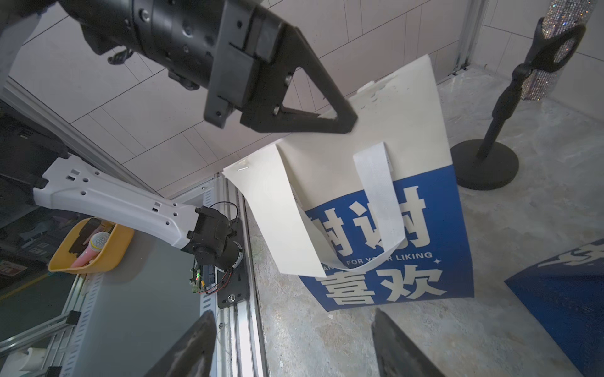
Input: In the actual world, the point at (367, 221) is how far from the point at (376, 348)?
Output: 14.1 centimetres.
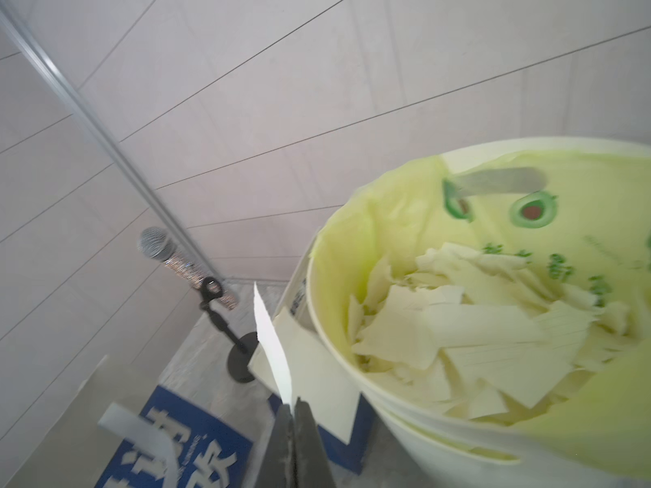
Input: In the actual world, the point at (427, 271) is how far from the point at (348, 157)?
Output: 20.9 centimetres.
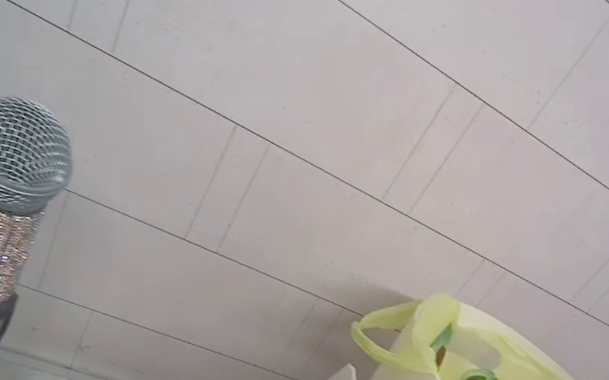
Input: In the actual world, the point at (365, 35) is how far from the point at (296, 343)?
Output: 34.1 centimetres.
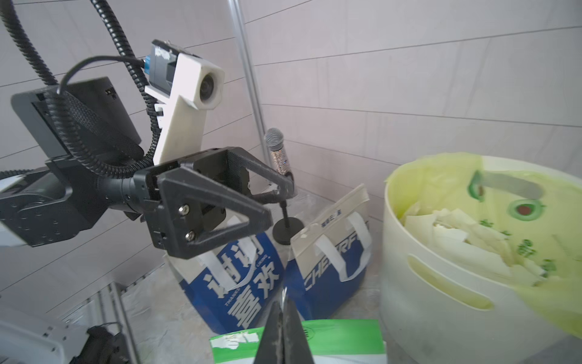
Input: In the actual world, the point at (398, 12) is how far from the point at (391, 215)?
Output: 39.8 centimetres.
